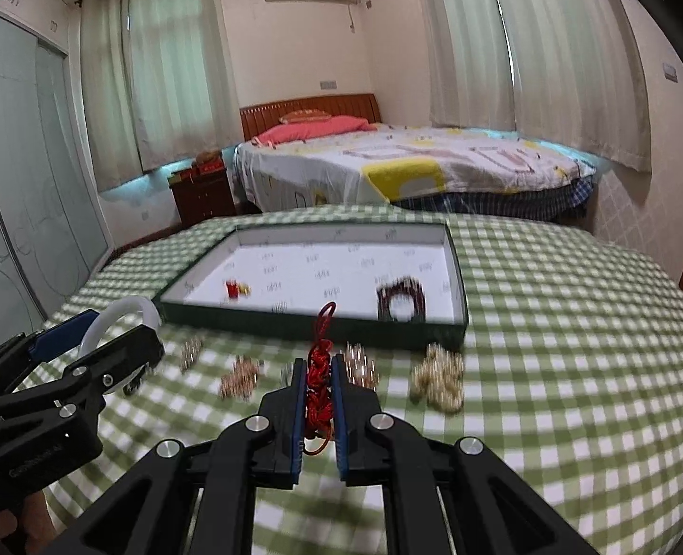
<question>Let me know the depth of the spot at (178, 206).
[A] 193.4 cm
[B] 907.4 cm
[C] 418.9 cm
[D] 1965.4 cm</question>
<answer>[A]</answer>
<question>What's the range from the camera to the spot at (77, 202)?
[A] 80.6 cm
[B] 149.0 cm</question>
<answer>[B]</answer>
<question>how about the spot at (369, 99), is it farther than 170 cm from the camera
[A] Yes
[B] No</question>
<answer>[A]</answer>
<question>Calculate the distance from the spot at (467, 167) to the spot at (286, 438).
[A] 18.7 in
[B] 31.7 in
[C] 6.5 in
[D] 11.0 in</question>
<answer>[B]</answer>
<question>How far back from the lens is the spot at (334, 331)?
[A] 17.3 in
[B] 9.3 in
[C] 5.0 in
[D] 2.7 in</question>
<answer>[B]</answer>
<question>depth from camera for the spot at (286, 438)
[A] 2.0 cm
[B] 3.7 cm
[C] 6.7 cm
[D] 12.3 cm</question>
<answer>[C]</answer>
